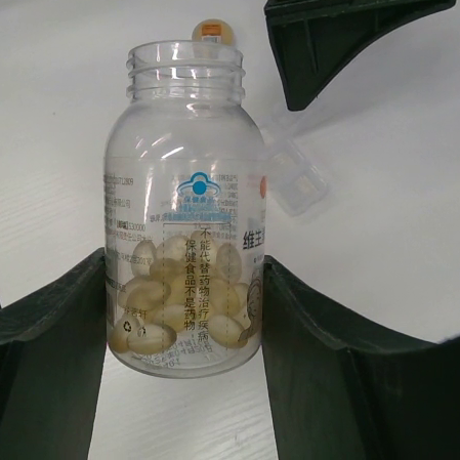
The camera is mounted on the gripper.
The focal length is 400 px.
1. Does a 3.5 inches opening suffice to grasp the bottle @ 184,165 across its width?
Yes
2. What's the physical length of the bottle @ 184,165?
3.6 inches end to end.
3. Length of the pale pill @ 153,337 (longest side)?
Looks like 0.5 inches.
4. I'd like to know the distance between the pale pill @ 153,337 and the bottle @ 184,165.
That's roughly 1.8 inches.
